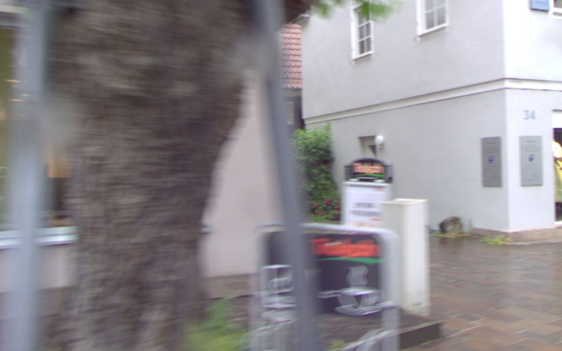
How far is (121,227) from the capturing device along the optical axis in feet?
11.2

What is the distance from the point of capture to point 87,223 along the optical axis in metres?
3.45

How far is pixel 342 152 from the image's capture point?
16.8 metres

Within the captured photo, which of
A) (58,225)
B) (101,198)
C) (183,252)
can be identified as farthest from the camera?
(183,252)

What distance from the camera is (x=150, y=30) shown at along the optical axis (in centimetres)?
245

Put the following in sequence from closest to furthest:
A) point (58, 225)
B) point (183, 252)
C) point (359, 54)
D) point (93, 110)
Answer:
point (58, 225), point (93, 110), point (183, 252), point (359, 54)

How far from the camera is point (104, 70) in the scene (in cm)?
267

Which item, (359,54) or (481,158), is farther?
(359,54)

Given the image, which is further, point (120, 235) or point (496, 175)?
point (496, 175)

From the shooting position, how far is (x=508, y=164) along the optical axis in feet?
34.6

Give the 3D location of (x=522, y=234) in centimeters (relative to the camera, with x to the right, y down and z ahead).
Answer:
(445, 105, 1055)

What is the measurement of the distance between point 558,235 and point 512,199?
1295 millimetres

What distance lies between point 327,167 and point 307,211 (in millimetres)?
14377

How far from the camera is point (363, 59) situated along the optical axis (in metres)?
15.3

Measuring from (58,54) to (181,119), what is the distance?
23.5 inches

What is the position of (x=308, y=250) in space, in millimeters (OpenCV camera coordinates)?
(463, 1181, 9659)

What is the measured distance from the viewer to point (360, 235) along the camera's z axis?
6.32 meters

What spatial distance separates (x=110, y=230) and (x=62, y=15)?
1231 millimetres

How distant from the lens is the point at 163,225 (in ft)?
11.2

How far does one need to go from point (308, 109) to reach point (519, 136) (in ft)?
29.6

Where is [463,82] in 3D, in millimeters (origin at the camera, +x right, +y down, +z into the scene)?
(3658, -1785, 11508)

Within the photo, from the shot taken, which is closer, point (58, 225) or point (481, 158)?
point (58, 225)

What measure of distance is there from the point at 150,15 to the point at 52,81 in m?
0.62
